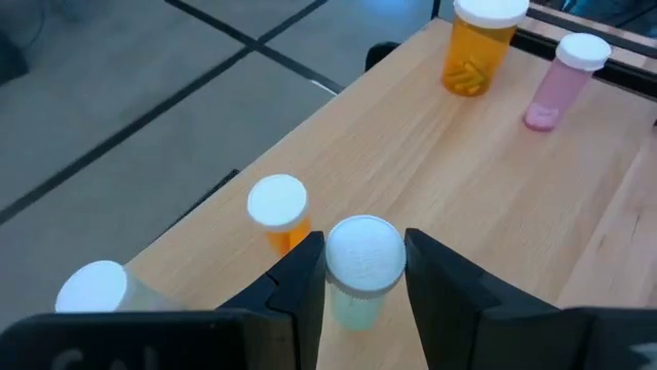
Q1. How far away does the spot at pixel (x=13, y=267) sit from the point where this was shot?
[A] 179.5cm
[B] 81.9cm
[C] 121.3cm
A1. C

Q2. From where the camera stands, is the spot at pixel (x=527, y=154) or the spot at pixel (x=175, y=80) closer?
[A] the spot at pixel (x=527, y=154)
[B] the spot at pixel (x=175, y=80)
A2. A

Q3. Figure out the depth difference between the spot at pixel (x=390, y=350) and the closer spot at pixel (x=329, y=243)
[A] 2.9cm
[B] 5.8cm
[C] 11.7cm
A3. B

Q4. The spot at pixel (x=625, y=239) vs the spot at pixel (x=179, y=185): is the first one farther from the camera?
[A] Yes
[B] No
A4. B

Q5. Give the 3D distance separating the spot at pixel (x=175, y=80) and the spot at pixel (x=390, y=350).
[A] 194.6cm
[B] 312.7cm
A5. A

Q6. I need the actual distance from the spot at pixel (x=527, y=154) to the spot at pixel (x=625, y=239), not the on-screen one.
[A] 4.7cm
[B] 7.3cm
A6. B

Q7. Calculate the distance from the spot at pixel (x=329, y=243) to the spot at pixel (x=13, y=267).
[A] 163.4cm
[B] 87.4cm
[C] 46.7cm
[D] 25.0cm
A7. A

